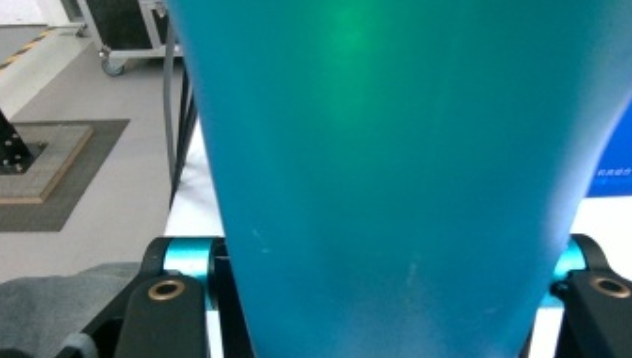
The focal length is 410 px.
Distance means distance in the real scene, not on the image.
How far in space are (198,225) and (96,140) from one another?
1.54 metres

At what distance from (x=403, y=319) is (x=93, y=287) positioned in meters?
0.38

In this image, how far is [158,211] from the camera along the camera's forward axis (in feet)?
4.32

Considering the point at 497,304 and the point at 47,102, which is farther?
the point at 47,102

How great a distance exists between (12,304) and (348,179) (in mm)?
413

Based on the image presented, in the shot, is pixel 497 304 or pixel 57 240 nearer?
pixel 497 304

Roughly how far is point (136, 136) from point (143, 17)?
25.78 inches

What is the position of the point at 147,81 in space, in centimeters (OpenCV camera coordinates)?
(-81.9, -47.1, 200.8)

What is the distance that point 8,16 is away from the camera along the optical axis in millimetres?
2672

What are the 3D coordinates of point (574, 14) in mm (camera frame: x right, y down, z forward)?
(23, -15, 37)

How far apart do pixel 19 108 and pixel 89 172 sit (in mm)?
727

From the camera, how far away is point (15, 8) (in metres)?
2.65

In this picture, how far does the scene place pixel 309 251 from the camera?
5.6 centimetres

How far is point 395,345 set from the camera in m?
0.07

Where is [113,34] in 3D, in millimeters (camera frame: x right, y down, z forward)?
(-977, -696, 1997)

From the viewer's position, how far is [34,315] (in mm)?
334

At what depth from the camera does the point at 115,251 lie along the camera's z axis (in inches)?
46.89

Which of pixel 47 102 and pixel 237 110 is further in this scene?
pixel 47 102

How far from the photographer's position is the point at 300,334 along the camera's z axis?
6.8 cm

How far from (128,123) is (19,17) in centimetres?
168.7

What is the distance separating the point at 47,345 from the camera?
0.32 meters

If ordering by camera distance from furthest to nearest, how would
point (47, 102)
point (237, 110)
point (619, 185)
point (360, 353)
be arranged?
point (47, 102)
point (619, 185)
point (360, 353)
point (237, 110)

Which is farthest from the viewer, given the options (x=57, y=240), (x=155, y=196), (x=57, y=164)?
(x=57, y=164)
